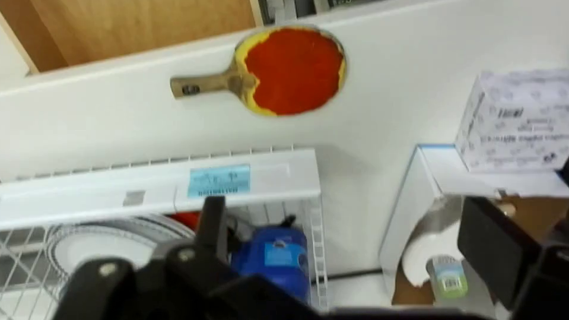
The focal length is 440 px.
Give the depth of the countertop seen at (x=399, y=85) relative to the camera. 0.535 m
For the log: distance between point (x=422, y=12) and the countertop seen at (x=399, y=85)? 0.093 m
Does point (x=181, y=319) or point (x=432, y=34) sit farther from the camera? point (x=432, y=34)
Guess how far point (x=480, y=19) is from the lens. 0.479 m
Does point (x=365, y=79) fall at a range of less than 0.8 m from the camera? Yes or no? yes
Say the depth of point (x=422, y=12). 0.471 m
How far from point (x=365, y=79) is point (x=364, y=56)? 0.032 m
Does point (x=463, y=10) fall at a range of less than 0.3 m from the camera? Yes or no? no
